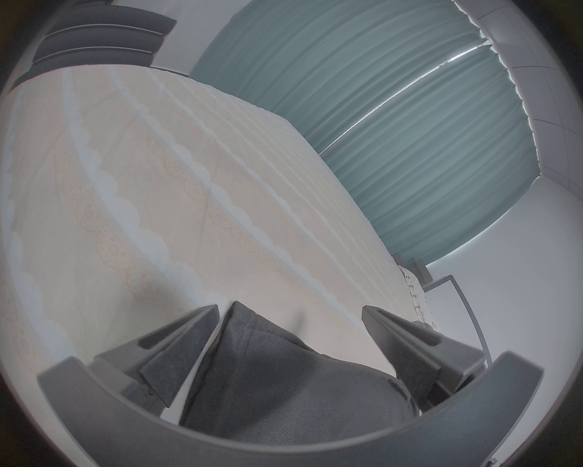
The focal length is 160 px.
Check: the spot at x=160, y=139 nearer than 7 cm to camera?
Nope.

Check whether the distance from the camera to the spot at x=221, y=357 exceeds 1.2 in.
Yep.

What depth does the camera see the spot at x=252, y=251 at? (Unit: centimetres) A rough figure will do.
About 14 cm.

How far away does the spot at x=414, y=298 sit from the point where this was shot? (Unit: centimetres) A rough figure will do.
About 96 cm.

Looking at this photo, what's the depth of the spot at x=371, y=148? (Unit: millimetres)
About 1115 mm.

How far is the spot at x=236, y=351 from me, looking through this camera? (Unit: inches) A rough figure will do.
About 3 in.

